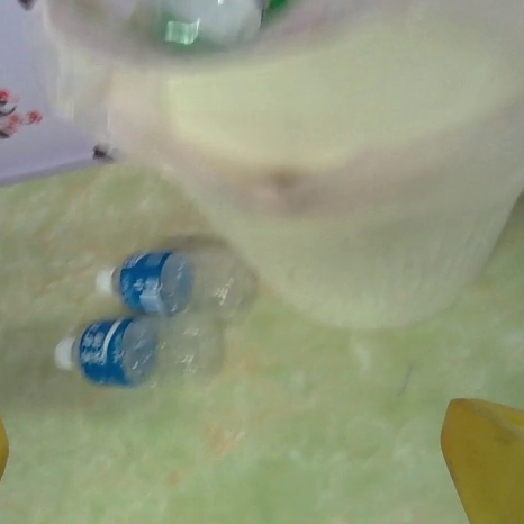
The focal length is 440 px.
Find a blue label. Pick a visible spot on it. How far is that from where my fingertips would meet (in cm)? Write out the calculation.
Where the fingertips would meet: at (222, 426), depth ≈ 9.3 cm
Blue label: at (105, 361), depth ≈ 38.7 cm
Forward = object depth − fingertip depth = 38.7 − 9.3 = 29.4 cm
Right of the fingertips ≈ -9.9 cm
Down from the fingertips ≈ 5.8 cm
Total distance = √(forward² + right² + down²) = √(29.4² + (-9.9)² + 5.8²) = 31.6 cm
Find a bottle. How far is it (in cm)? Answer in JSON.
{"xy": [125, 352], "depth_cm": 38.3}
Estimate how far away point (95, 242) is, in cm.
55.1
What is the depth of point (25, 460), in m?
0.438
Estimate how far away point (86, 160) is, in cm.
65.9
